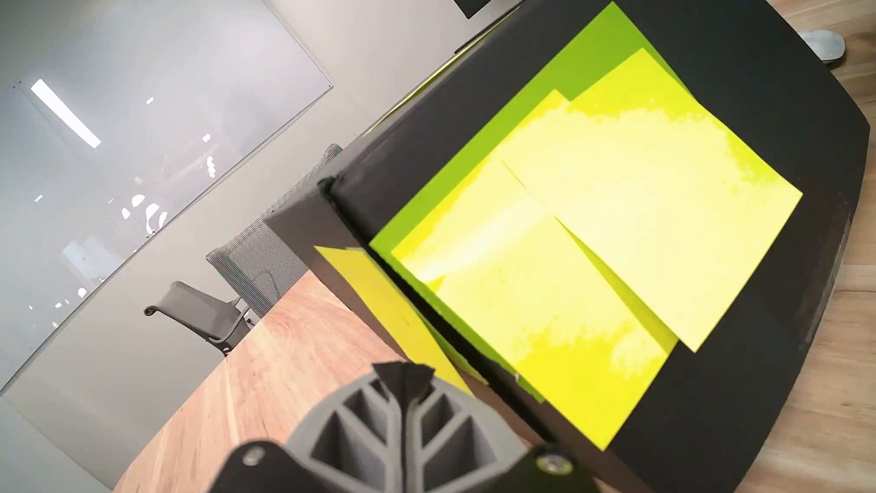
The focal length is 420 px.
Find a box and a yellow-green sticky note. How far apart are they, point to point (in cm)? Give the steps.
Box: at (697, 428), depth ≈ 11.1 cm
Yellow-green sticky note: at (651, 181), depth ≈ 12.9 cm
Gap across the image ≈ 7.4 cm
Depth gap = 12.9 - 11.1 = 1.8 cm
Total distance = √(gap across the image² + depth gap²) = √(7.4² + 1.8²) = 7.6 cm
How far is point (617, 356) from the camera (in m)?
0.110
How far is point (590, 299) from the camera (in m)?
0.122
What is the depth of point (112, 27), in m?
2.185
